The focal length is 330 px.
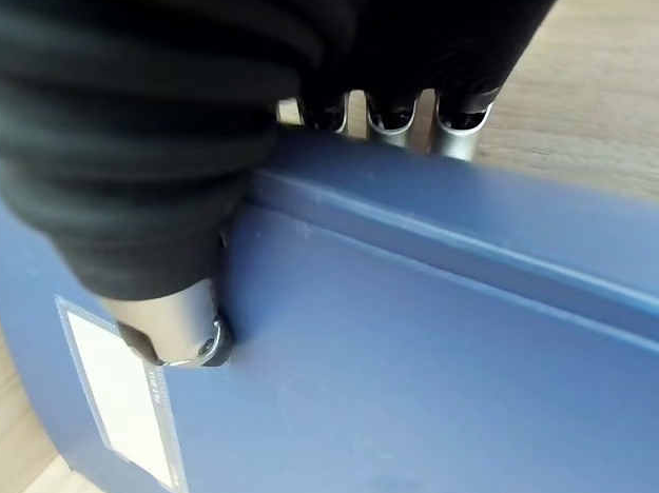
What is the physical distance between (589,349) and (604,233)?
24 mm

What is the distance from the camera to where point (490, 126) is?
5.81 inches

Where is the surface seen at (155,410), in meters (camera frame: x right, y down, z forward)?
(-0.077, 0.072, 0.140)

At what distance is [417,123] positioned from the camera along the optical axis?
0.15 m

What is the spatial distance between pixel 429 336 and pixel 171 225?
0.211 ft

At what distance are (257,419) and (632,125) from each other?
0.17 meters

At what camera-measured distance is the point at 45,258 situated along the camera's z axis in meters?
0.12

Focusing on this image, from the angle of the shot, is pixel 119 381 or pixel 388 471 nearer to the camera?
pixel 388 471

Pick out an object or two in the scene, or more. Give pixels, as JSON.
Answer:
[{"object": "blue plastic folder", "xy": [414, 354]}]

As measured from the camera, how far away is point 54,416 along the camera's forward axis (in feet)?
0.62

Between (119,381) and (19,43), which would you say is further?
(119,381)

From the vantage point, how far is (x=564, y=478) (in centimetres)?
8.0

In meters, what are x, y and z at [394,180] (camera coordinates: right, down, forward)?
(0.015, -0.015, 0.077)

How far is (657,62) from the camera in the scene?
120 millimetres

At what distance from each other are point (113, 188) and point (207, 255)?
27 millimetres

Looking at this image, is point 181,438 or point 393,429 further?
point 181,438

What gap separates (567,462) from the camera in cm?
7.9

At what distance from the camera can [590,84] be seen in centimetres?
13.0
